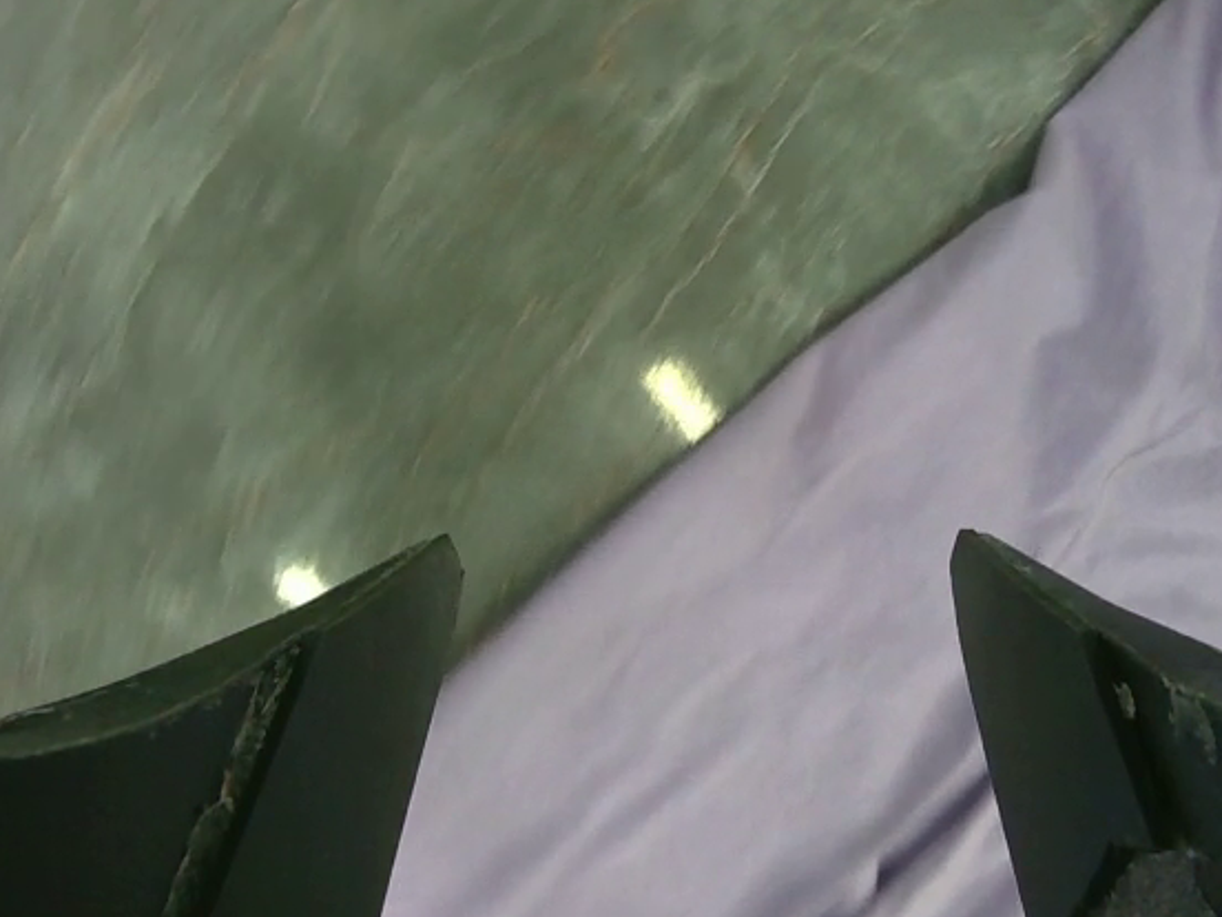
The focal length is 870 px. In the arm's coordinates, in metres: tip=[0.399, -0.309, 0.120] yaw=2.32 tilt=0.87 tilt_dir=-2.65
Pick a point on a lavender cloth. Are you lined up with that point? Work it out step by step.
Lavender cloth: pixel (1138, 379)
Where the gripper would land if it went straight down: (601, 493)
Gap right in the picture ≈ 0.170 m
Gap up in the picture ≈ 0.033 m
Picture right, in the arm's axes = (cos(yaw), sin(yaw)) = (cos(2.32), sin(2.32)) = (-0.681, 0.732)
Picture up, in the arm's axes = (-sin(yaw), cos(yaw)) = (-0.732, -0.681)
Move = gap right × picture right + gap up × picture up = 0.170 × (-0.681, 0.732) + 0.033 × (-0.732, -0.681) = (-0.140, 0.102) m
Target = tip + move = (0.399, -0.309) + (-0.140, 0.102) = (0.259, -0.207) m
Length of the move = √((-0.140)² + 0.102²) = 0.173 m
Lined up (within 0.02 m)? 0.173 ≥ 0.02, so no
